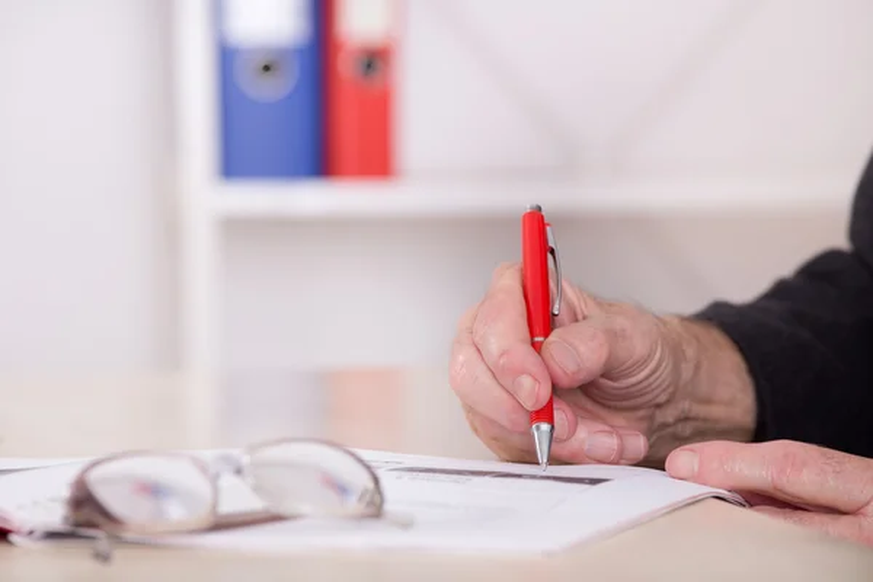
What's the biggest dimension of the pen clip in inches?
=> 1.9 inches
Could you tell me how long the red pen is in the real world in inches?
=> 5.5 inches
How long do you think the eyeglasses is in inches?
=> 5.0 inches
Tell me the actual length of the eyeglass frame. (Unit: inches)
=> 5.0 inches
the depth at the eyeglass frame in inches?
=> 27.2 inches
